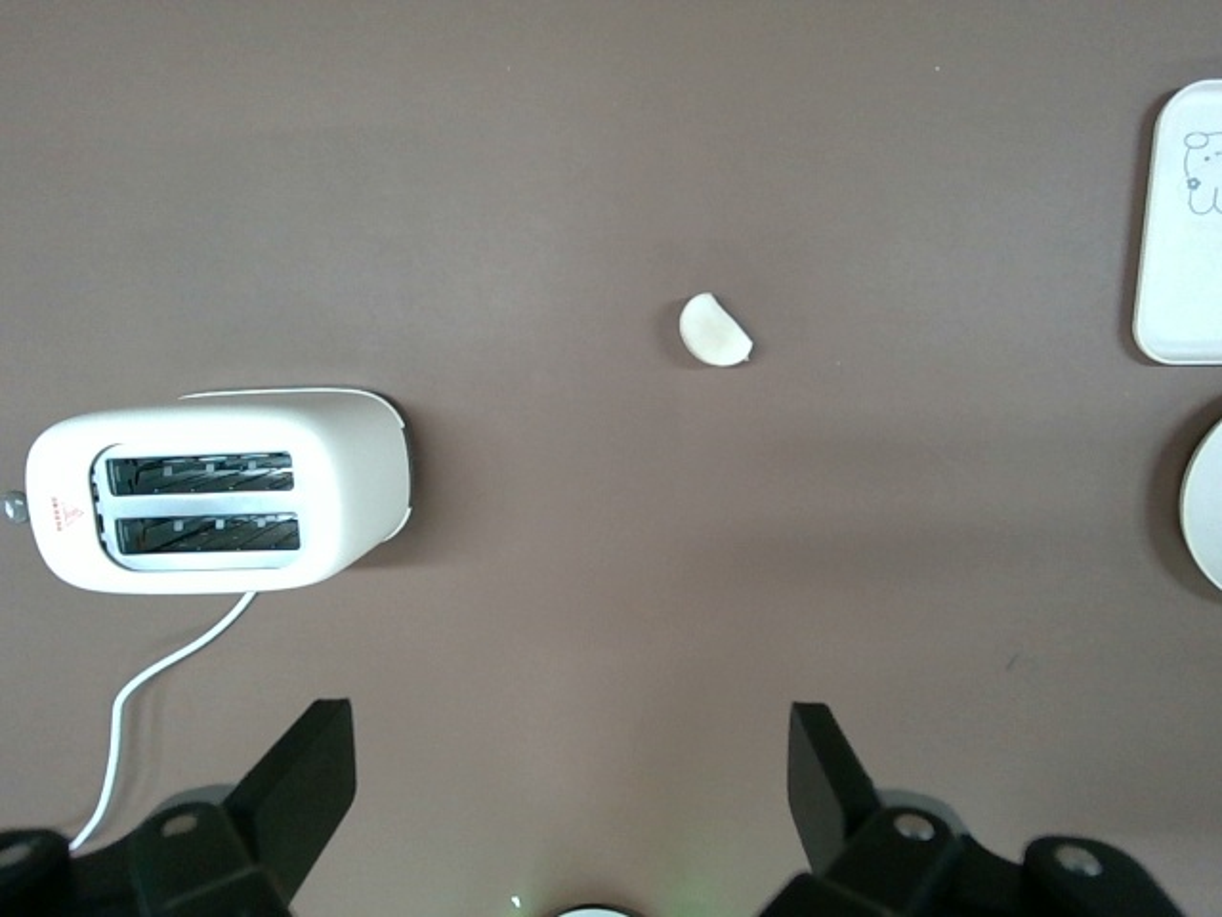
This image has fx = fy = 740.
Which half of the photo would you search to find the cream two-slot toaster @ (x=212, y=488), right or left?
left
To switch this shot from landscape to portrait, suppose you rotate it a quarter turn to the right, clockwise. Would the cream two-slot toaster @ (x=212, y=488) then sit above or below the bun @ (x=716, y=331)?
above
